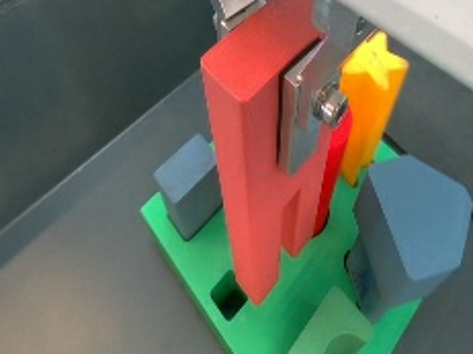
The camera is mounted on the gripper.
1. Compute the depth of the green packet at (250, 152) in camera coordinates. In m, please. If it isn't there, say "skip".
skip
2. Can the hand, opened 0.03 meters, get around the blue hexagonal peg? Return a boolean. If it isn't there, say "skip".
false
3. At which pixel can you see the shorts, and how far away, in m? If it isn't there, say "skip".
skip
